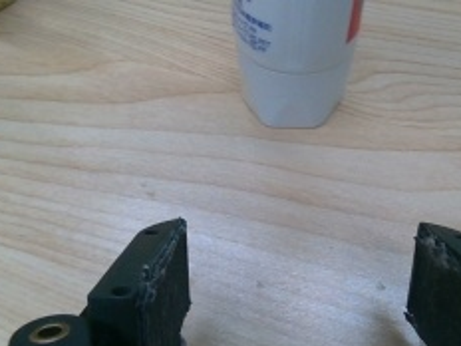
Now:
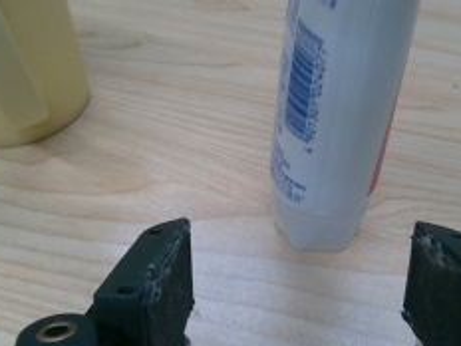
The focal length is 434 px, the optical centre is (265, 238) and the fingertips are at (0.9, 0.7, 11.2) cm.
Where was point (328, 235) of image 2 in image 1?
[302, 104]
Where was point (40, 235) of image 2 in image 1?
out of view
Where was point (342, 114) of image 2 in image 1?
out of view
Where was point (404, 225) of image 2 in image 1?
[392, 100]
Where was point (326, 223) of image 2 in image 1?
[299, 83]
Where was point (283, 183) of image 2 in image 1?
[245, 27]
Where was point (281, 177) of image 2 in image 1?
[242, 19]
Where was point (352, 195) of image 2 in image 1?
[327, 40]
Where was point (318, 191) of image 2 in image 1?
[287, 32]
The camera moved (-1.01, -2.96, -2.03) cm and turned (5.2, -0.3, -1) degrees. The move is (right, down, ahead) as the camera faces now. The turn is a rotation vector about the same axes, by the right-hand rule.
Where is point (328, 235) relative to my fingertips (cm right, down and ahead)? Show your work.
Same point in image 1: (302, 104)
Lens distortion: small
Without the rotation = (302, 104) rotated by (-5.2, 0.3, 1) degrees = (305, 147)
Parallax in y = 147 - 235 = -88 px
Pixels from centre = 147 - 238 = -91 px
Depth = (focal length * move down - pixels from centre * move ahead) / parallax = (434 * (-2.96) - (-91) * (-2.03)) / (-88) = (-1284.64 - 184.73) / (-88) = -1469.37 / (-88) = 16.7 cm
Right of the camera = (x - centre x) * depth / focal length = (328 - 265) * 16.7 / 434 = 2.4 cm
Down from the camera = (y - centre y) * depth / focal length = (235 - 238) * 16.7 / 434 = -0.1 cm
Offset = (right, down, depth) - fingertips = (2.4, -0.1, 16.7) - (0.9, 0.7, 11.2) = (1.5, -0.8, 5.5) cm
Is that point where the fingertips would close? no
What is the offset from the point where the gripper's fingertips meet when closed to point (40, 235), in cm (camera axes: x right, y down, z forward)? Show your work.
Same point in image 1: out of view, so can't triangulate
Estimated depth: about 17.8 cm
Right of the camera = (x - centre x) * depth / focal length = (40 - 265) * 17.8 / 434 = -9.2 cm
Down from the camera = (y - centre y) * depth / focal length = (235 - 238) * 17.8 / 434 = -0.1 cm
Offset = (right, down, depth) - fingertips = (-9.2, -0.1, 17.8) - (0.9, 0.7, 11.2) = (-10.1, -0.8, 6.6) cm
Is that point where the fingertips would close? no
